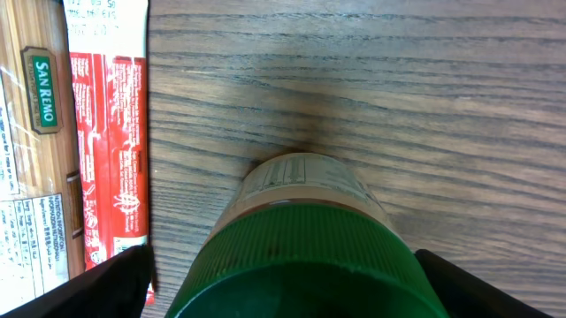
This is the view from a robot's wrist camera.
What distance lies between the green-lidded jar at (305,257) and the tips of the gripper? 38 mm
